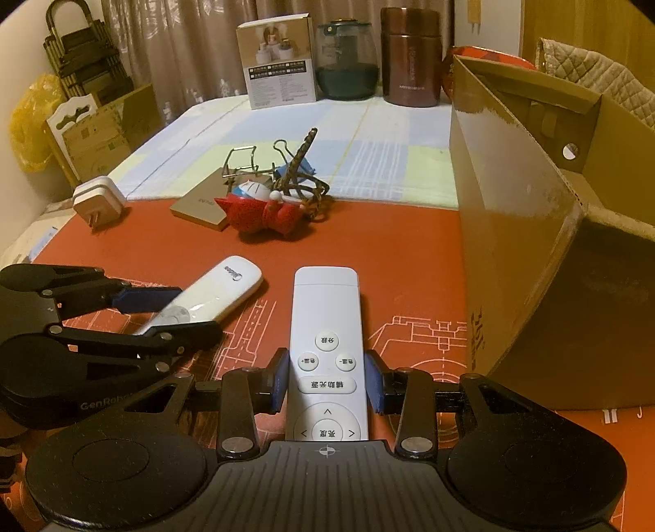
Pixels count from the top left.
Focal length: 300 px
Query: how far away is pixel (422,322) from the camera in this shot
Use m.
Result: Roughly 0.188 m.
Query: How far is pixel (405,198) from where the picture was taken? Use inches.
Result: Roughly 11.0 in.
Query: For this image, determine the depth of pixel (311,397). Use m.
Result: Roughly 0.125 m.
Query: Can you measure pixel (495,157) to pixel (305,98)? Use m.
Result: Roughly 0.496 m.
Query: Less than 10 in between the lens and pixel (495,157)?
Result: Yes.
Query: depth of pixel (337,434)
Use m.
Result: Roughly 0.116 m.
